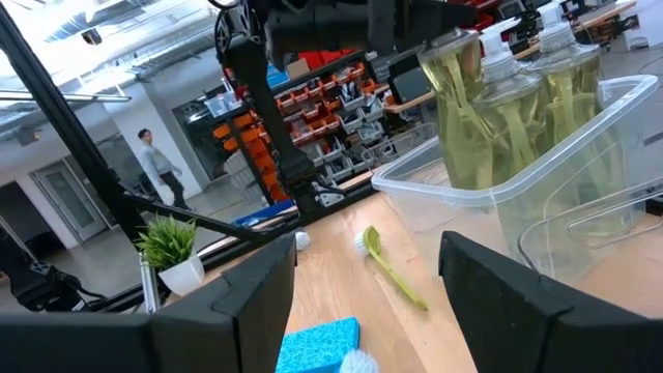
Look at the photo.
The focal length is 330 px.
- If a caption for this image read 'the blue sponge is on the right, the bottle at 508,103 is on the left', would the caption contain an error?
- Yes.
- Suppose the image is cut down the middle and the two halves trade places. Would the bottle at 508,103 then sit in the right-hand half?
- No.
